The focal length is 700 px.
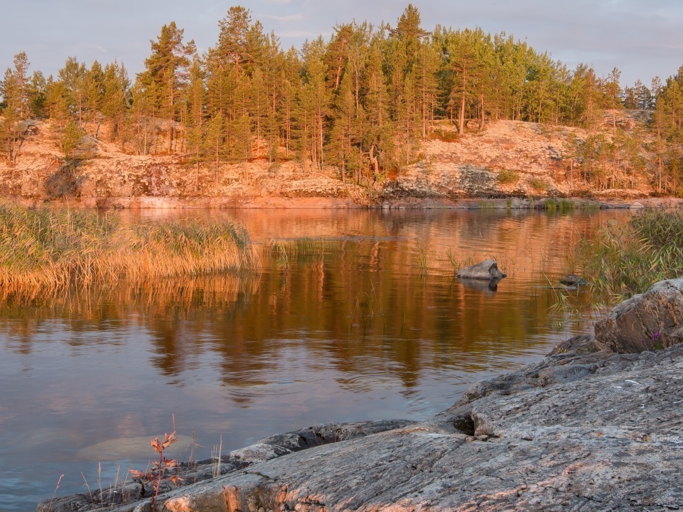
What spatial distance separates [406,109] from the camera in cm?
7926

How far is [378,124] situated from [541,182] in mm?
18967

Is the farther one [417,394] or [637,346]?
[417,394]

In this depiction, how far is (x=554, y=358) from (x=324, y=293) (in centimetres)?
1089

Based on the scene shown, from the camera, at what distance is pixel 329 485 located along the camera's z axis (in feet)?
11.9

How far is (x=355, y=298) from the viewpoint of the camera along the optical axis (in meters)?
18.7

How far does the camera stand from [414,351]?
517 inches

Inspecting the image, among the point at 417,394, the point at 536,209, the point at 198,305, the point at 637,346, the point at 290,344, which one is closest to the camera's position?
the point at 637,346

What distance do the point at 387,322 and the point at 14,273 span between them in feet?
31.8

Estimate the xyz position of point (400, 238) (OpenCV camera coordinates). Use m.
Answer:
(3.03, -0.91, 35.43)

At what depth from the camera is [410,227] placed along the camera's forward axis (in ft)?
143

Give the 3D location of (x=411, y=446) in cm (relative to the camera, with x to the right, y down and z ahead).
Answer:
(40, 107, 394)

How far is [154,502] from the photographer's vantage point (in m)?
4.58

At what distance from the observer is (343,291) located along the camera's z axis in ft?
64.9

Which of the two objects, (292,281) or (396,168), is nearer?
(292,281)

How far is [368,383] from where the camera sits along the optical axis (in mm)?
11067

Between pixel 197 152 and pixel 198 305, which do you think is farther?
pixel 197 152

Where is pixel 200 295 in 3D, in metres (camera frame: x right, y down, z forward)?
(-3.77, 1.04, 18.90)

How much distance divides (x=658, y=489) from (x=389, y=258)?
2424cm

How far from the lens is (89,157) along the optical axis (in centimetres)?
7277

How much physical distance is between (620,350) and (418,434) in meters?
4.47

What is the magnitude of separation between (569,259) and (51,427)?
20.7 m

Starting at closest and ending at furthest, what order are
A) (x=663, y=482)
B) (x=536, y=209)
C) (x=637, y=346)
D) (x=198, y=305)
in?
(x=663, y=482)
(x=637, y=346)
(x=198, y=305)
(x=536, y=209)
